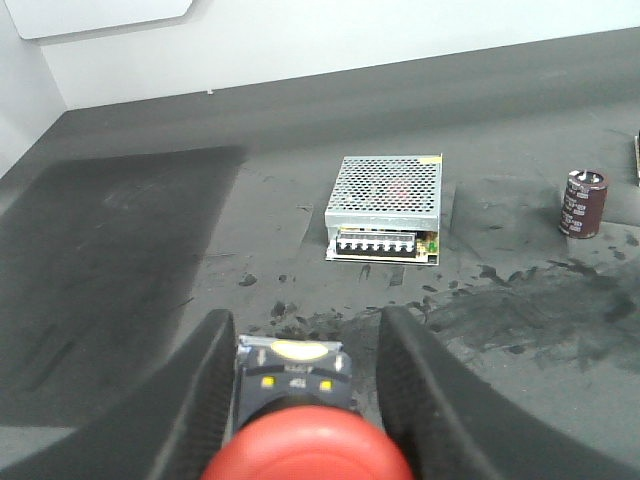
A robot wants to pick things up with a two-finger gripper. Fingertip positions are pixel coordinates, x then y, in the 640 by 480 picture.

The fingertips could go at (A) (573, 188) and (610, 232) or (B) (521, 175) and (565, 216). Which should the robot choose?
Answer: A

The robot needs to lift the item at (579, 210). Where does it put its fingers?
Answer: [[548, 204], [617, 215]]

